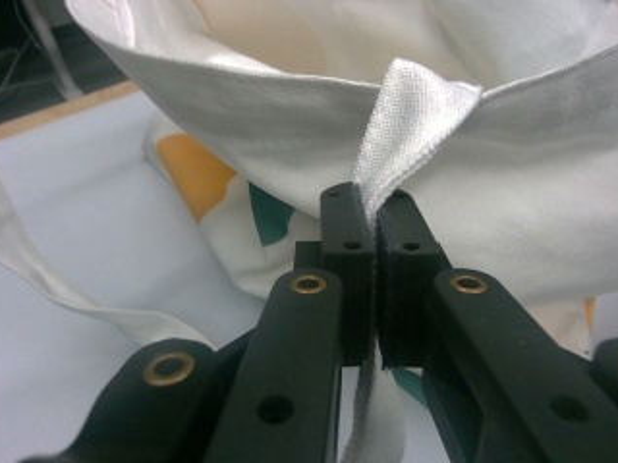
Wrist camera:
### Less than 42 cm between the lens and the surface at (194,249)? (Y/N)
Y

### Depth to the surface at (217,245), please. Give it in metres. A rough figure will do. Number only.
0.28

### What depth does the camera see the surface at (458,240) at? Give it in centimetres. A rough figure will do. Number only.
15

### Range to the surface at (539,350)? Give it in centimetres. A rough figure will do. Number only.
6

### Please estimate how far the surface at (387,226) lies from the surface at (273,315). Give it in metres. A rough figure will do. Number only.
0.04

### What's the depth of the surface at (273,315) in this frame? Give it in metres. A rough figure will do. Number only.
0.07

